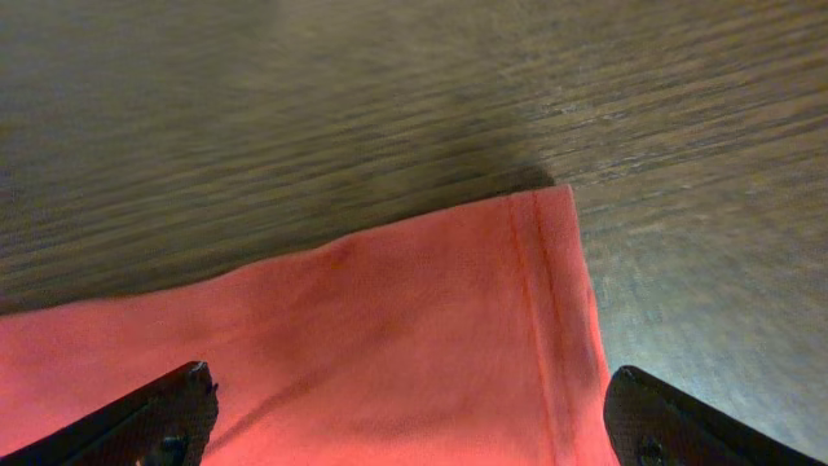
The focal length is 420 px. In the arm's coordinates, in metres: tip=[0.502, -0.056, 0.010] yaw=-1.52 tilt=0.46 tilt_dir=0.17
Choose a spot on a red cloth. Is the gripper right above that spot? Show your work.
Red cloth: at (397, 344)
Going straight down, the gripper lands at: (415, 357)
Offset right in the picture: about -0.005 m
Offset up in the picture: about 0.003 m
Picture right, in the arm's axes = (cos(yaw), sin(yaw)) = (cos(-1.52), sin(-1.52)) = (0.051, -0.999)
Picture up, in the arm's axes = (-sin(yaw), cos(yaw)) = (0.999, 0.051)
Move = offset right * picture right + offset up * picture up = -0.005 * (0.051, -0.999) + 0.003 * (0.999, 0.051) = (0.003, 0.005) m
Target = tip + move = (0.502, -0.056) + (0.003, 0.005) = (0.505, -0.051) m
Distance to move = sqrt(0.003^2 + 0.005^2) = 0.006 m
Lined up (within 0.02 m)? 0.006 < 0.02, so yes
